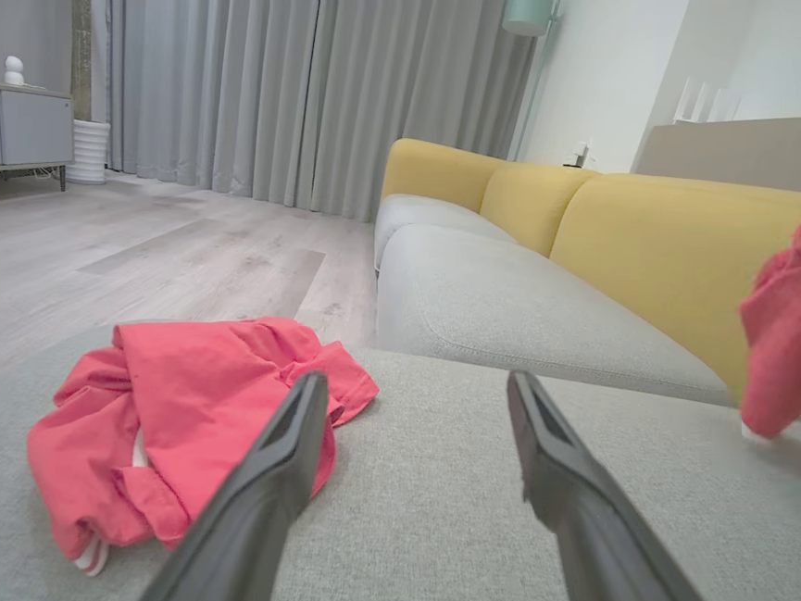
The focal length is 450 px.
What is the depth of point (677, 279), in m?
1.008
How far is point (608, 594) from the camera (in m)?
0.061
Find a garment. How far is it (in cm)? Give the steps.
Location: (193, 416)
Endpoints: (34, 476), (355, 361)
Span in the image = sqrt((355 - 34)**2 + (476 - 361)**2) = 341 px
Physical span ~ 20.6 cm
Depth = focal length * physical span / span in the image = 450 * 20.6 / 341 = 27.2 cm
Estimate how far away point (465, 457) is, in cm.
31.4
